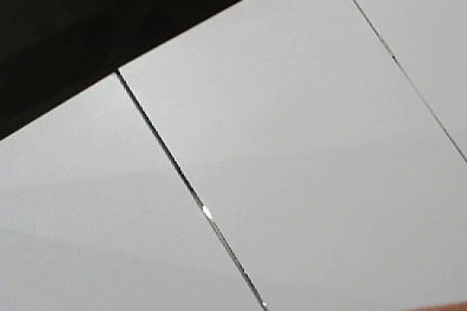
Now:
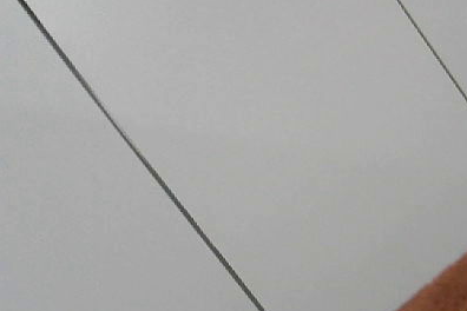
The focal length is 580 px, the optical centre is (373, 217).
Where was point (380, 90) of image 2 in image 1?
out of view
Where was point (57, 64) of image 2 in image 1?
[211, 235]
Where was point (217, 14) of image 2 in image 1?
[337, 198]
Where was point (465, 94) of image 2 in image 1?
out of view
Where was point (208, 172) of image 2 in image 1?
out of view
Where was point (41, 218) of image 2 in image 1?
out of view
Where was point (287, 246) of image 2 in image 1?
out of view
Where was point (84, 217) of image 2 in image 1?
out of view
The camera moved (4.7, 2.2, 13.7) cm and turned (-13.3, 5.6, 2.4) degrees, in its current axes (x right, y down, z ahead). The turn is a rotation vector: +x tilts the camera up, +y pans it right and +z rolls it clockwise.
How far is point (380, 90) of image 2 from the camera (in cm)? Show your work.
Same point in image 1: out of view, so can't triangulate
Depth ≈ 79.7 cm
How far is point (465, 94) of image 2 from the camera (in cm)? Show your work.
Same point in image 1: out of view, so can't triangulate
Depth ≈ 82.0 cm
